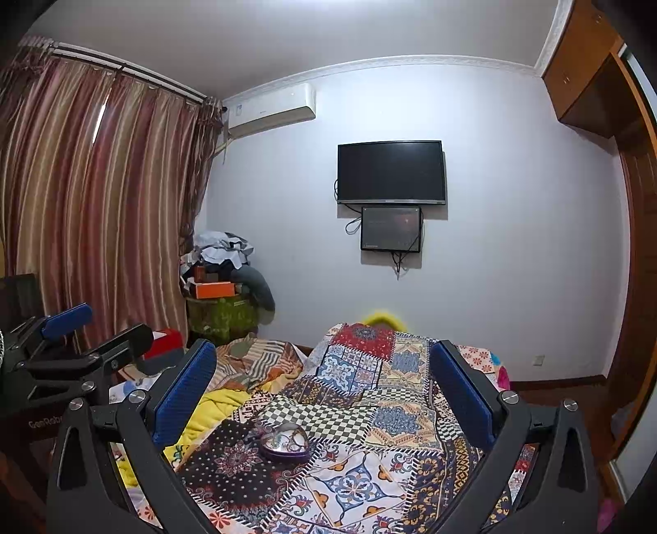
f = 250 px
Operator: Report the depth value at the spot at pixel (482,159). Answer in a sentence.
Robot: The z-distance from the camera to the spot at pixel (482,159) is 1.33 m.
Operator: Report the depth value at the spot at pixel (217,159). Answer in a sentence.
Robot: The z-distance from the camera to the spot at pixel (217,159) is 2.20 m.
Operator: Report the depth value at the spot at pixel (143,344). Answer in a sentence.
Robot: The z-distance from the camera to the spot at pixel (143,344) is 0.13 m.
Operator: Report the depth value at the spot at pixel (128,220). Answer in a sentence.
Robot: The z-distance from the camera to the spot at pixel (128,220) is 1.46 m.
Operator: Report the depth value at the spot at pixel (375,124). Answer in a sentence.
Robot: The z-distance from the camera to the spot at pixel (375,124) is 1.59 m.
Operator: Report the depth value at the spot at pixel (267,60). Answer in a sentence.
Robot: The z-distance from the camera to the spot at pixel (267,60) is 1.52 m.
